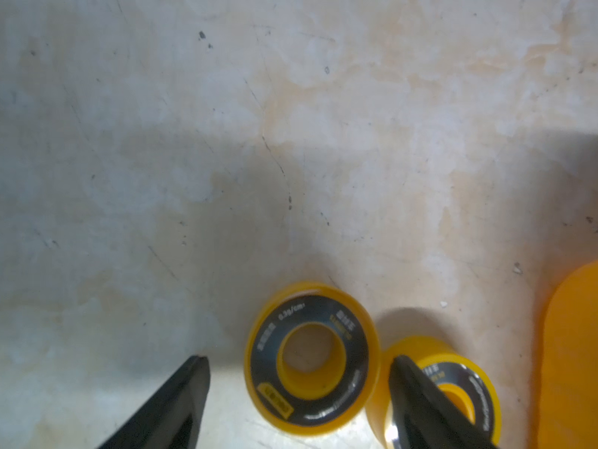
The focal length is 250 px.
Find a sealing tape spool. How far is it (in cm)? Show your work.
Pixel: (306, 403)
Edge pixels: (251, 329), (372, 392)
Span in the image = √((372 - 251)² + (392 - 329)²) = 136 px
Real span ≈ 5.7 cm
Depth = focal length × real span / span in the image = 250 × 5.7 / 136 = 10.5 cm
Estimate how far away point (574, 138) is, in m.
0.142
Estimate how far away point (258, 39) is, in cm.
12.4
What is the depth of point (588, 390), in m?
0.109
